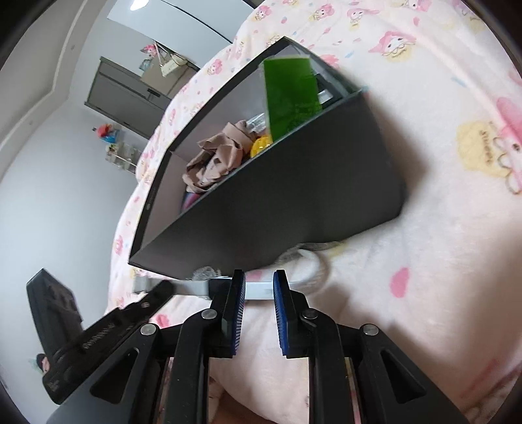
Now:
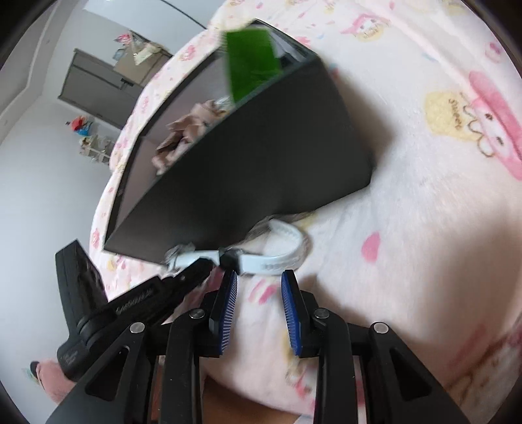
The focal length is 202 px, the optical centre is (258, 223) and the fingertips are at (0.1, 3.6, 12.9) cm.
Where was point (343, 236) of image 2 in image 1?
[373, 269]
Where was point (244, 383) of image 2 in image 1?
[261, 402]
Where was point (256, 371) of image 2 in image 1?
[275, 393]
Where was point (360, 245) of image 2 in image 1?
[389, 279]
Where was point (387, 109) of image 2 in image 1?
[421, 141]
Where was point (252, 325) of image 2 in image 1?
[273, 351]
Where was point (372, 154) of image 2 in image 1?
[404, 185]
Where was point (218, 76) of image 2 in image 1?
[249, 96]
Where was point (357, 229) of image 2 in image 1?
[387, 262]
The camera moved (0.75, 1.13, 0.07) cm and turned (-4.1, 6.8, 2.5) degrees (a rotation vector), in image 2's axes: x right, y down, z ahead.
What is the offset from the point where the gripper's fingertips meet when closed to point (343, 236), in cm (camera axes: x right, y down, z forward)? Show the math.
Match in image 1: (373, 269)
Lens distortion: too large to triangulate
Estimated depth: about 12.7 cm
Right of the camera: about 5.7 cm
Down from the camera: about 0.9 cm
Offset = (right, down, depth) - fingertips = (5.7, 0.9, 12.7) - (0.1, 3.6, 12.9) = (5.6, -2.7, -0.2) cm
If I closed now, would that point be between the fingertips? no
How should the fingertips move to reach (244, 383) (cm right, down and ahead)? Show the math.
Match in image 1: (261, 402)
Lens distortion: too large to triangulate
Estimated depth: about 12.5 cm
Right of the camera: about -1.1 cm
Down from the camera: about 13.0 cm
Offset = (right, down, depth) - fingertips = (-1.1, 13.0, 12.5) - (0.1, 3.6, 12.9) = (-1.2, 9.4, -0.4) cm
If I closed now, would that point be between the fingertips? no
